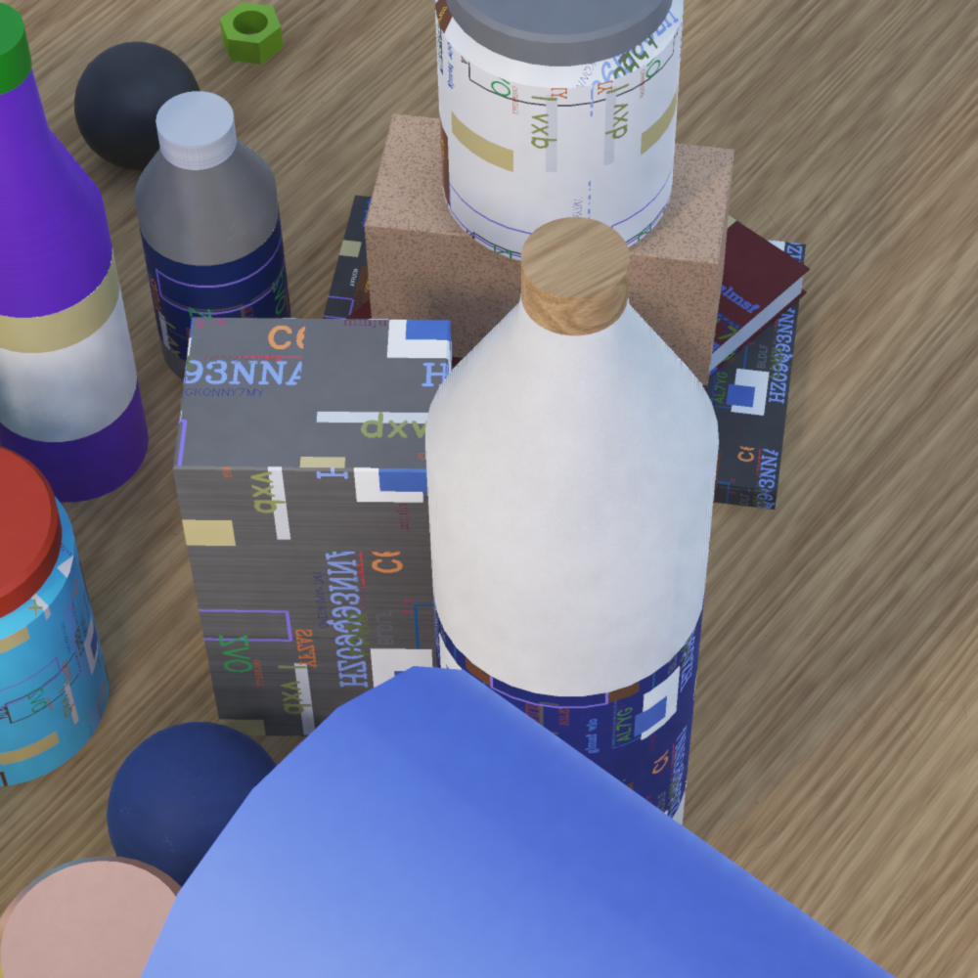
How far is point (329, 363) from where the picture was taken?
2.838 feet

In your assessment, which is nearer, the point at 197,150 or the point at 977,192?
the point at 197,150

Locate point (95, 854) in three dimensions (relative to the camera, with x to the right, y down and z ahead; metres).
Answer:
(-0.146, 0.135, 0.944)

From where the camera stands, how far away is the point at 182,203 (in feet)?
3.27

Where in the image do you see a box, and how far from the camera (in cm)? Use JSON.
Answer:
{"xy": [308, 509], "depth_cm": 85.5}

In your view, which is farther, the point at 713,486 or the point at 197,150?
the point at 197,150

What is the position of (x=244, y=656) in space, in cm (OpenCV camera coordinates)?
(-8.9, 6.1, 92.9)

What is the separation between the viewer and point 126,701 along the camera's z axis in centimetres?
98.4

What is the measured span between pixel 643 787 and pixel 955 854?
0.484 feet

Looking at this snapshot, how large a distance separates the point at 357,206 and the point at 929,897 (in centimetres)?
40.0

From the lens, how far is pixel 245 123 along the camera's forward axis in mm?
1171

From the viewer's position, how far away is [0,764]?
0.94 meters

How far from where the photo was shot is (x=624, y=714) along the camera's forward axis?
81.5 centimetres

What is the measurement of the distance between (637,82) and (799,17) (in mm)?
326

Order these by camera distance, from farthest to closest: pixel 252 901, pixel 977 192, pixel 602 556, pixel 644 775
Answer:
pixel 977 192 > pixel 644 775 > pixel 602 556 > pixel 252 901

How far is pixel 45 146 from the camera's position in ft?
3.00

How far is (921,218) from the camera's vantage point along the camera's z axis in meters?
1.13

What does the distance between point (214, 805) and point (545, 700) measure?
0.15 m
